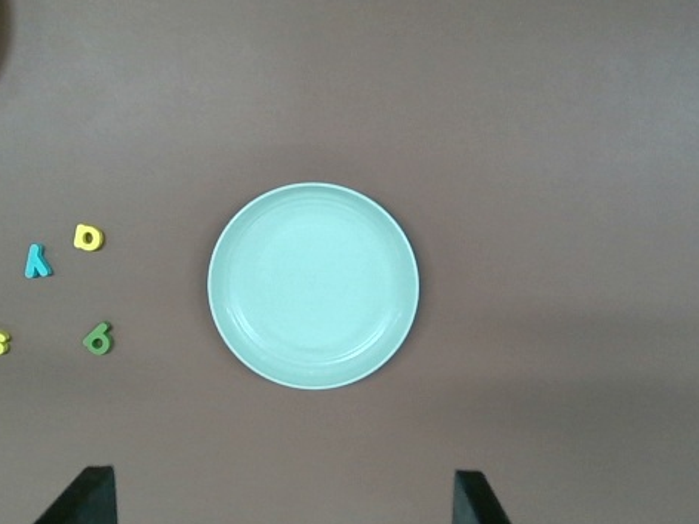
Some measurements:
> Can the camera see the green plate right now? Yes or no?
yes
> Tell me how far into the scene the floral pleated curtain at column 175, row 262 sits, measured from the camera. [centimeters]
This photo doesn't show any floral pleated curtain.
